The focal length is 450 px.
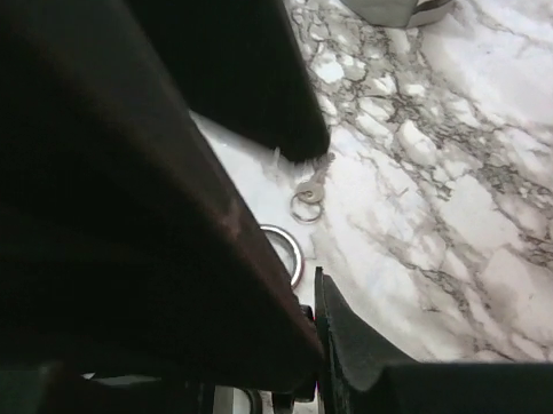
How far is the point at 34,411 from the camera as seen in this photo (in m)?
0.037

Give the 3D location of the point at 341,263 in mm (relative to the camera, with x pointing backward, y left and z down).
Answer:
(-298, -44, 38)

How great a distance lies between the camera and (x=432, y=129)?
13.21 inches

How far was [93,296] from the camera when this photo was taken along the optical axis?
0.051 meters

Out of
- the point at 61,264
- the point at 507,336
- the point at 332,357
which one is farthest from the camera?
the point at 507,336

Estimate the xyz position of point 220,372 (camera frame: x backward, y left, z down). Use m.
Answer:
(-0.065, 0.008, 0.024)

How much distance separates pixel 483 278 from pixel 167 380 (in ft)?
0.897

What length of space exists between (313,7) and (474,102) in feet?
0.511

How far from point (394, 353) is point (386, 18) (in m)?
0.341

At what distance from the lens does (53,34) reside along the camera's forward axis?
3.2cm

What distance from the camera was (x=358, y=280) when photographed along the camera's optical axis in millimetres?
293

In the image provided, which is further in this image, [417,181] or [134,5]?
[417,181]

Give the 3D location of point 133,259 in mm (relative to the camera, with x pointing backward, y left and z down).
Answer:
(-46, 14, 5)

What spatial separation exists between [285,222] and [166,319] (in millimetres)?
257

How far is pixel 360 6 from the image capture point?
1.209ft

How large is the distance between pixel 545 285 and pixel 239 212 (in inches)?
11.95

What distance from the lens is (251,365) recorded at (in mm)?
63

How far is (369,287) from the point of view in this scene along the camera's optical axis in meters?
0.291

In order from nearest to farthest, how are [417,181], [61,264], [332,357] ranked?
1. [61,264]
2. [332,357]
3. [417,181]

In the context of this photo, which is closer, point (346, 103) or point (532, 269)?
point (532, 269)

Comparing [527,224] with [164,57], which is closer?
[164,57]

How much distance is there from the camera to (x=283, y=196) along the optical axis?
31.7 cm

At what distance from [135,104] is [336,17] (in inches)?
14.92
